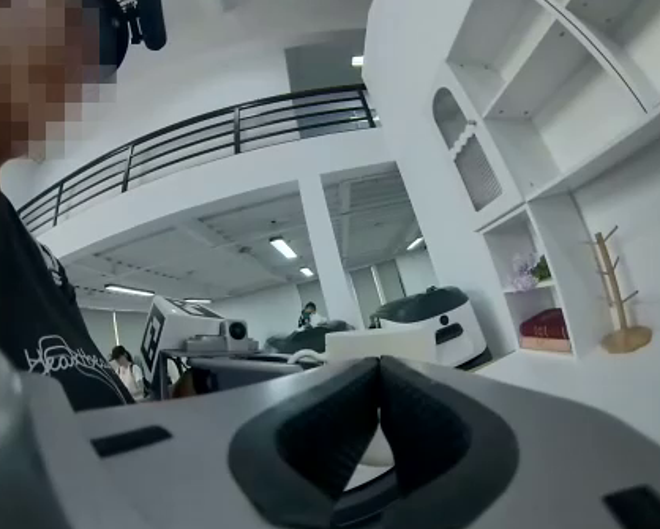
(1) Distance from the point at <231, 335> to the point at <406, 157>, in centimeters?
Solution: It comes to 209.1 centimeters.
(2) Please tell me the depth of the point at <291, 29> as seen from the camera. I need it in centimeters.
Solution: About 251.4 centimeters.
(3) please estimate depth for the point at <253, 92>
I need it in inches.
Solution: That's 107.3 inches.
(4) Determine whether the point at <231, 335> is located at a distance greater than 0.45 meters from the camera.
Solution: No.
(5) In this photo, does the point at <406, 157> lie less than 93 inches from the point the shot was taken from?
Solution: Yes.
